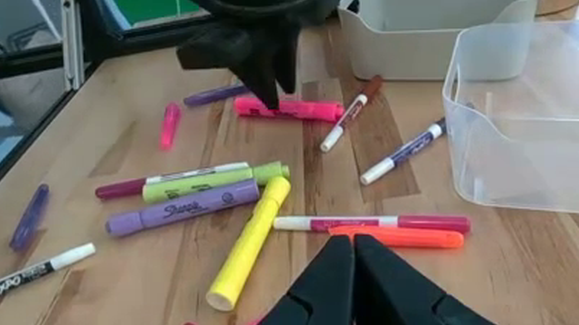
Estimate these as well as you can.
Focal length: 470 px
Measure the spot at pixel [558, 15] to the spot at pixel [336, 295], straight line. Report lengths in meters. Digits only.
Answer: 0.631
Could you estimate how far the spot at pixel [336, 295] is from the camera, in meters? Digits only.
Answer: 0.073
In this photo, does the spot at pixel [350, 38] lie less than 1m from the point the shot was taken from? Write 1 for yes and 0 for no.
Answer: 1
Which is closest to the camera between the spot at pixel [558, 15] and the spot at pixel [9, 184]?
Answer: spot at pixel [9, 184]
